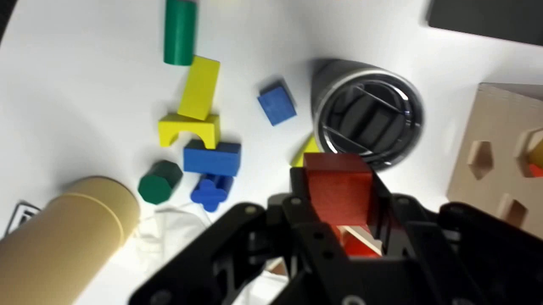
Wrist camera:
As for the surface at (345, 259) and the red block at pixel (338, 192), the farther away is the red block at pixel (338, 192).
From where the picture was taken, the surface at (387, 45) is about thirty-two centimetres away.
The surface at (156, 167) and the red block at pixel (338, 192) sit about twenty-seven centimetres from each other.
The surface at (156, 167) has a depth from the camera of thirty-six centimetres.
The surface at (283, 40) sits thirty-two centimetres from the camera.
Seen from the camera, of the surface at (376, 259) and the surface at (267, 34) the further one is the surface at (267, 34).
Looking through the camera, the surface at (158, 126) is about thirty-four centimetres away.
